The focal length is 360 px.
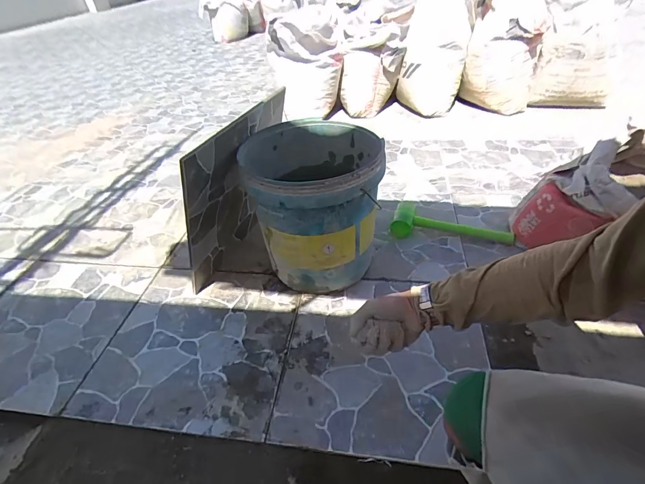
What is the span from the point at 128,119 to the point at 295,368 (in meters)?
1.570

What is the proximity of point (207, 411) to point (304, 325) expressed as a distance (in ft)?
0.840

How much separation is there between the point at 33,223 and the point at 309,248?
1000mm

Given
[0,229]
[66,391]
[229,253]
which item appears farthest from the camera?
[0,229]

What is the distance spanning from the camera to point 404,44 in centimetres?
145.9

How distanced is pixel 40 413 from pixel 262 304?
46.4 cm

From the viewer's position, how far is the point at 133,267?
97.2 centimetres

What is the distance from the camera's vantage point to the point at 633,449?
1.210ft

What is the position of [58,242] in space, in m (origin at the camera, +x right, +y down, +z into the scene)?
(-0.784, 0.002, 1.063)

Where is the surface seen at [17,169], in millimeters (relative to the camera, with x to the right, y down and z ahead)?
(-1206, -288, 1417)

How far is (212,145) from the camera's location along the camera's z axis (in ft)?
2.214

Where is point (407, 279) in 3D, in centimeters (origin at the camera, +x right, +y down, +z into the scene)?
(21.1, 9.3, 88.7)

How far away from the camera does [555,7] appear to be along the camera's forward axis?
1.440 meters

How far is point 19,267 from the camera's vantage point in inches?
38.91

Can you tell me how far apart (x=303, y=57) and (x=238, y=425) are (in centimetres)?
131.2

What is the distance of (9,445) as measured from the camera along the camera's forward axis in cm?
66.4

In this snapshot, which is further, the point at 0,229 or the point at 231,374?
the point at 0,229

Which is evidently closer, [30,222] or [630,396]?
[630,396]

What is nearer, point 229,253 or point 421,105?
point 229,253

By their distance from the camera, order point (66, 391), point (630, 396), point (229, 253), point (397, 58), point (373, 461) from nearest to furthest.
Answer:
point (630, 396), point (373, 461), point (66, 391), point (229, 253), point (397, 58)

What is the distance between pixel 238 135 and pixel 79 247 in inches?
25.31

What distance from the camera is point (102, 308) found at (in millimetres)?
869

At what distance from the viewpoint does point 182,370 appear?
73.4cm
